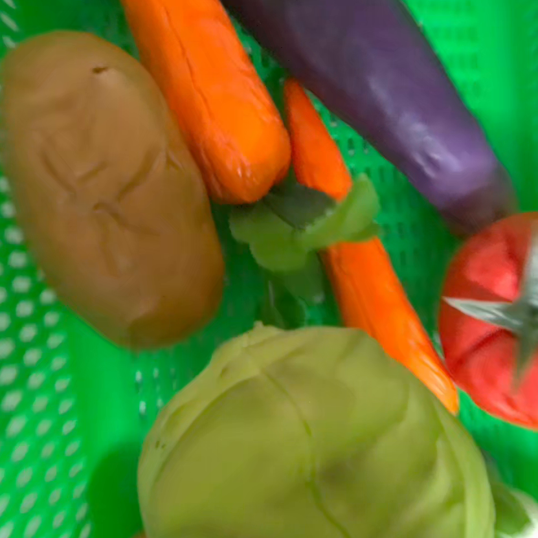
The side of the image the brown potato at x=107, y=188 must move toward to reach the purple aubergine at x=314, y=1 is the right.
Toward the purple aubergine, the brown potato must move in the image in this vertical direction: up.
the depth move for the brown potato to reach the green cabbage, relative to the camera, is closer
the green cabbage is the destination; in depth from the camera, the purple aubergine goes closer
